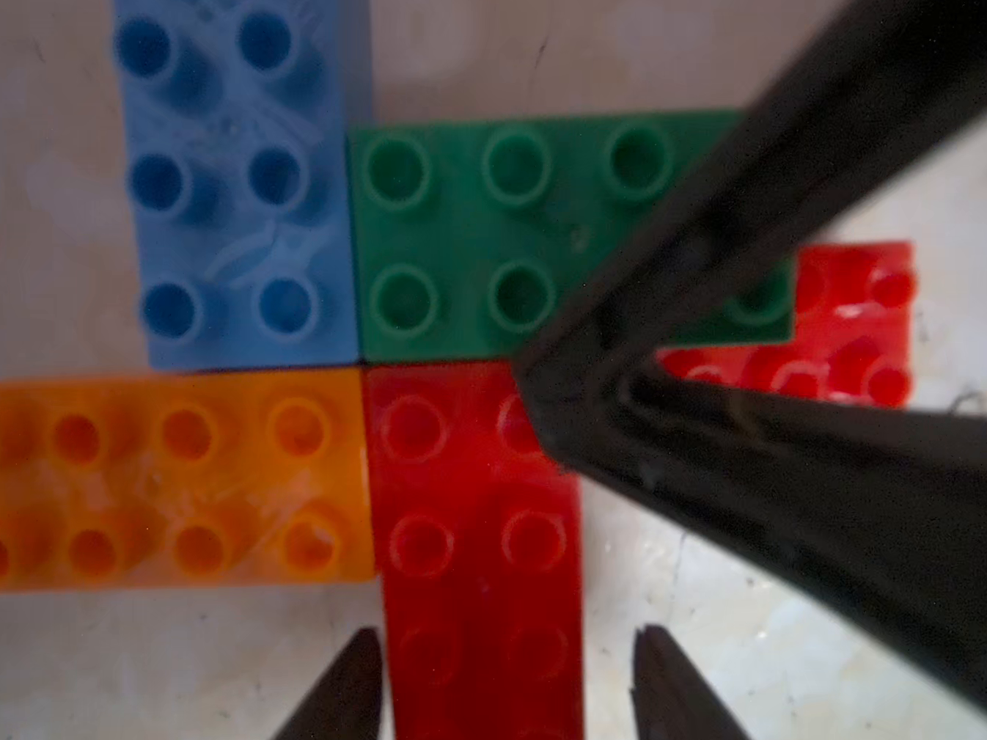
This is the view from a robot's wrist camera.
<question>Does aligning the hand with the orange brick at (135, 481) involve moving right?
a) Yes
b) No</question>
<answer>b)</answer>
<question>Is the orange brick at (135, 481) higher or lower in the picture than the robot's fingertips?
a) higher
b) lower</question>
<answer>a)</answer>
